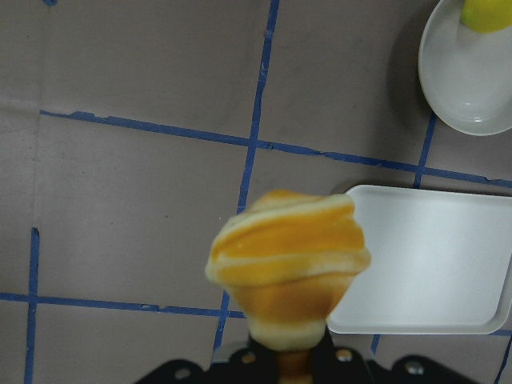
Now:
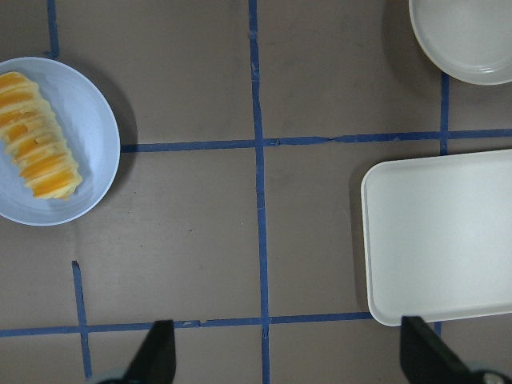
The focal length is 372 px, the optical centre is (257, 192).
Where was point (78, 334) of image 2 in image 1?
[25, 303]
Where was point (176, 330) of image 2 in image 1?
[132, 311]
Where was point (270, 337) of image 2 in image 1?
[225, 330]
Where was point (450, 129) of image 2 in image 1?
[426, 165]
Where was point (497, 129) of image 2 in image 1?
[464, 173]
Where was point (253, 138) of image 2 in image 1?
[248, 136]
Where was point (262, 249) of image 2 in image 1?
hidden
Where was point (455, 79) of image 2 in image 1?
[441, 121]
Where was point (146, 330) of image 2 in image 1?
[100, 308]
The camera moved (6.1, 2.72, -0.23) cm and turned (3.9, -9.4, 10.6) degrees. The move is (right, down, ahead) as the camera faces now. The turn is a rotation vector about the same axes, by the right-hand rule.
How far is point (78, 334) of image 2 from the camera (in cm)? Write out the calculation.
In image 1: (25, 303)
Lens distortion: small
Corrected for the turn = (25, 303) rotated by (-3.9, 9.4, -10.6) degrees = (122, 355)
Shift in x = 122 − 78 = 44 px
Pixels from centre = 122 − 257 = -135 px
Depth = (focal length × move right − pixels from centre × move ahead) ÷ shift = (372 × 6.1 − (-135) × (-0.23)) ÷ 44 = (2269.2 − 31.05) ÷ 44 = 2238.15 ÷ 44 = 50.9 cm
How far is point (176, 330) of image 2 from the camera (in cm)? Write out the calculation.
In image 1: (132, 311)
Lens distortion: small
Corrected for the turn = (132, 311) rotated by (-3.9, 9.4, -10.6) degrees = (220, 350)
Shift in x = 220 − 176 = 44 px
Pixels from centre = 220 − 257 = -37 px
Depth = (focal length × move right − pixels from centre × move ahead) ÷ shift = (372 × 6.1 − (-37) × (-0.23)) ÷ 44 = (2269.2 − 8.51) ÷ 44 = 2260.69 ÷ 44 = 51.4 cm
